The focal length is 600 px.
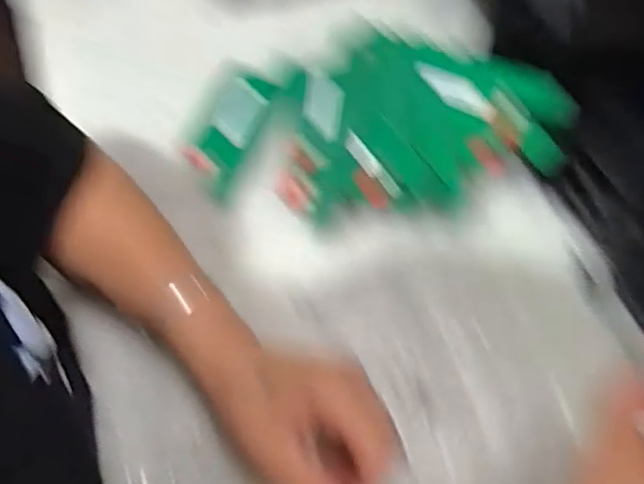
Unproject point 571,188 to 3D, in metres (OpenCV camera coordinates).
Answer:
(0.168, -0.036, 0.401)

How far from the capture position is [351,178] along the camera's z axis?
1.370ft

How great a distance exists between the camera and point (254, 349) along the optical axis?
0.338 meters

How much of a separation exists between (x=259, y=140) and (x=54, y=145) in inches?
5.66

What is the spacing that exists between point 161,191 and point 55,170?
86mm

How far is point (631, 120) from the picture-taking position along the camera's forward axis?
381mm

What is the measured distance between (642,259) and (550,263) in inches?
2.24

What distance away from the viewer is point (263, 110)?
1.533ft

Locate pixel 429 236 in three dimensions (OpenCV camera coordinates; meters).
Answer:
(0.076, -0.004, 0.422)

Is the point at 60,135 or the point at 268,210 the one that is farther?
the point at 268,210

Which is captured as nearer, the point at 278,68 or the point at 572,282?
the point at 572,282

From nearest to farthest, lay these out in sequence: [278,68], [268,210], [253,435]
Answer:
[253,435] < [268,210] < [278,68]

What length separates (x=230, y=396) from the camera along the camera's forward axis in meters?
0.318

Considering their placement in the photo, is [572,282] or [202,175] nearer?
[572,282]

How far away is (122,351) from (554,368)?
11.15 inches

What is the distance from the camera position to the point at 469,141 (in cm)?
42.1

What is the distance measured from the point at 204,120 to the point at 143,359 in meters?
0.191

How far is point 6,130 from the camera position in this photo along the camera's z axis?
370mm

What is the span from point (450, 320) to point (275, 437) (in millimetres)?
162

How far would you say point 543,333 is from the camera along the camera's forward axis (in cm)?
40.0

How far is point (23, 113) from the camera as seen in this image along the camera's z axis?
1.230ft

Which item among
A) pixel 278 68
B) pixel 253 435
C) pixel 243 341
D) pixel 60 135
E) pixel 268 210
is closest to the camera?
pixel 253 435

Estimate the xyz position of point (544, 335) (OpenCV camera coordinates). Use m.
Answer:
(0.149, 0.063, 0.399)
